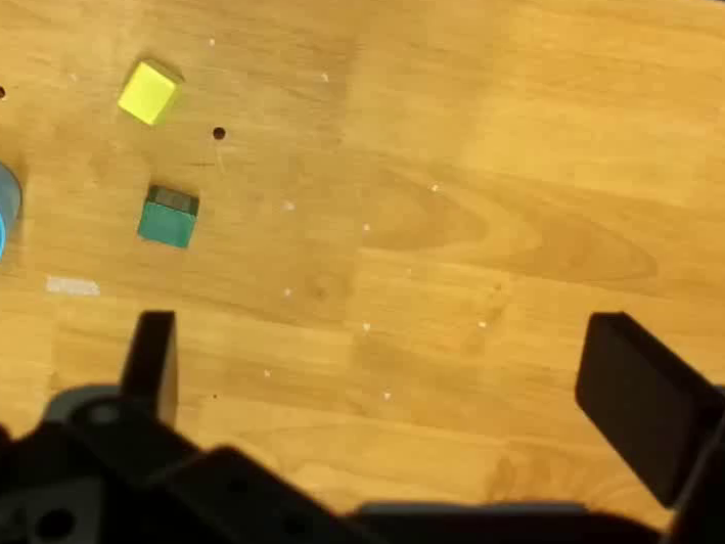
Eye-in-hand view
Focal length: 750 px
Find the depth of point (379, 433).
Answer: about 647mm
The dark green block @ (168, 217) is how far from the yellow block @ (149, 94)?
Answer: about 84mm
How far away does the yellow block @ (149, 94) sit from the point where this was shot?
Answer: about 490mm
